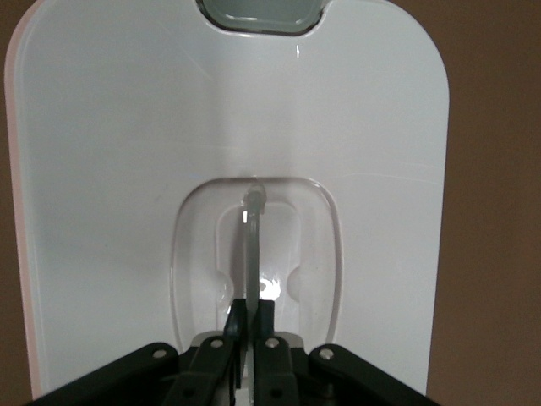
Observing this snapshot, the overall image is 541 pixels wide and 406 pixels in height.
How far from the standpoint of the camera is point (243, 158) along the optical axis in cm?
17.0

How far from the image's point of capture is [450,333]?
1.291 ft

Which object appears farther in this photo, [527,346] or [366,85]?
[527,346]

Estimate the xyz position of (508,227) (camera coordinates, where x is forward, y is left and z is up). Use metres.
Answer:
(0.390, -0.283, -0.025)

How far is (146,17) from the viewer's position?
0.152 meters

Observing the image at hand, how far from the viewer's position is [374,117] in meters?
0.179

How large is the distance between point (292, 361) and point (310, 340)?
0.292 ft

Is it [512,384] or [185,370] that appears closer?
[185,370]

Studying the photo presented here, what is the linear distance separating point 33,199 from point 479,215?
0.422 metres

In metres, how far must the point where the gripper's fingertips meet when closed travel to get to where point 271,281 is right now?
0.030

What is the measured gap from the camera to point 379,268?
193 mm

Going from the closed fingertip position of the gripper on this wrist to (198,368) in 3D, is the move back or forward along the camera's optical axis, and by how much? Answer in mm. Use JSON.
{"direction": "back", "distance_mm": 64}

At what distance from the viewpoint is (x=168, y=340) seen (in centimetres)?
18.0

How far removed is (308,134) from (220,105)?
4.8cm

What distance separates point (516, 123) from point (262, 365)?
420 mm

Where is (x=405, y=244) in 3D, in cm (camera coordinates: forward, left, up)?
(19.3, -7.8, -2.3)

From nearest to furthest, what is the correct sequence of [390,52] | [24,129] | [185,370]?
[185,370] → [24,129] → [390,52]

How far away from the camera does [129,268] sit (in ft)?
0.551

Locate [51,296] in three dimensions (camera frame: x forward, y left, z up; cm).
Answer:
(16.4, 11.2, -4.5)

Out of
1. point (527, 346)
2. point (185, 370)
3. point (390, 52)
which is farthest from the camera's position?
point (527, 346)

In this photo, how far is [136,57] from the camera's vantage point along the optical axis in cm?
15.4

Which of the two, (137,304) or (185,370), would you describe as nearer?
(185,370)

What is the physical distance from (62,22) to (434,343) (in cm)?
45.4

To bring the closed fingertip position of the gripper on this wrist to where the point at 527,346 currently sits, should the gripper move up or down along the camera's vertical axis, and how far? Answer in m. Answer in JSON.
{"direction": "down", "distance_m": 0.116}

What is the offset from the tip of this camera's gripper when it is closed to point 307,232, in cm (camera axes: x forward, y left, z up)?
(1.8, -2.9, 4.8)

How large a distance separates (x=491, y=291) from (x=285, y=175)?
1.189ft

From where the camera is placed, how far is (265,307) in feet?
0.496
